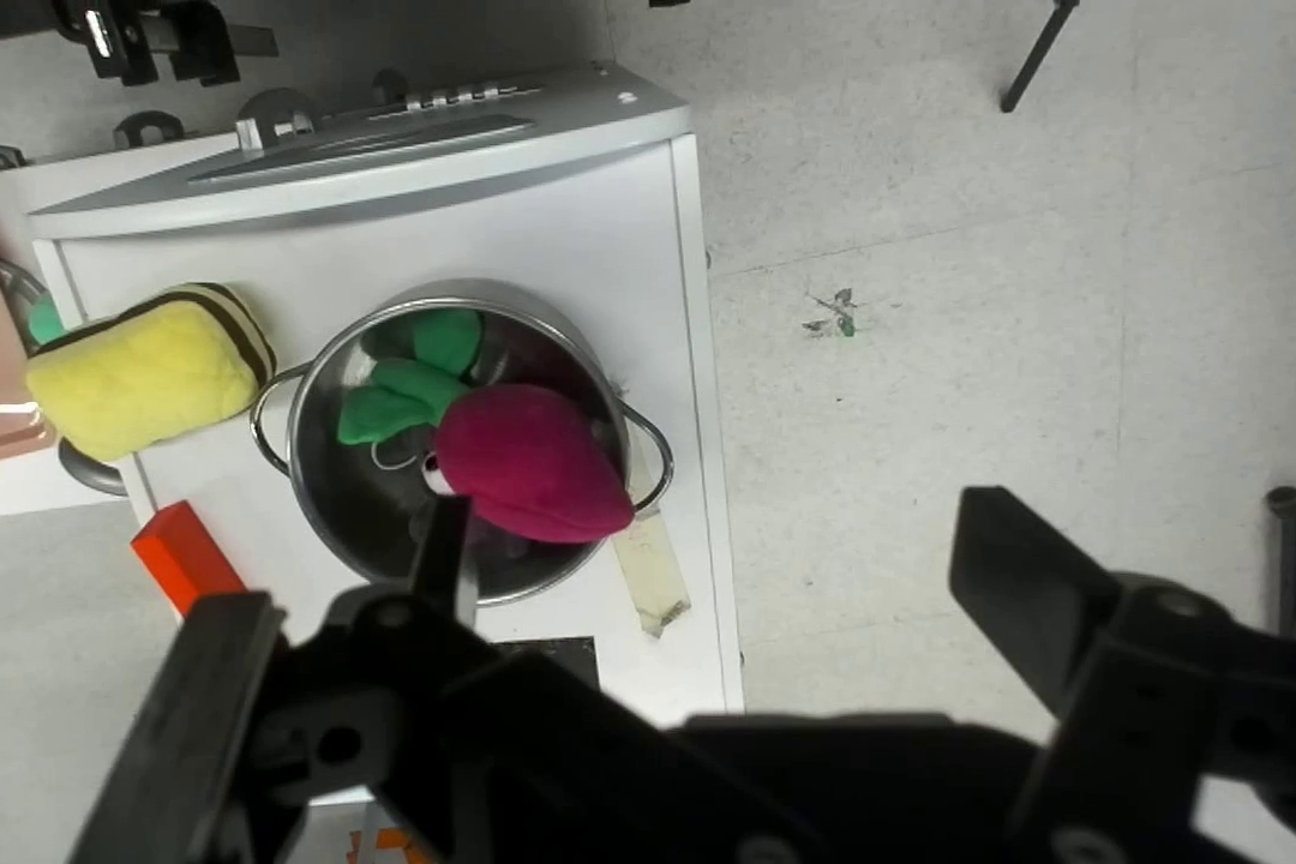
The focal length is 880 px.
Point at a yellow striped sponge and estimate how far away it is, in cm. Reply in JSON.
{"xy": [155, 378], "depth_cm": 30.8}
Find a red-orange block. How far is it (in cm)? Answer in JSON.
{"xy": [189, 557], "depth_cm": 37.2}
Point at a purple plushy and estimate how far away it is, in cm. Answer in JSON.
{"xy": [538, 461], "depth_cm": 29.2}
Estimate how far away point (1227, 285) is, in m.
1.122
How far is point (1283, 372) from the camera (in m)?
1.166
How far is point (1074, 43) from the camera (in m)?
1.020
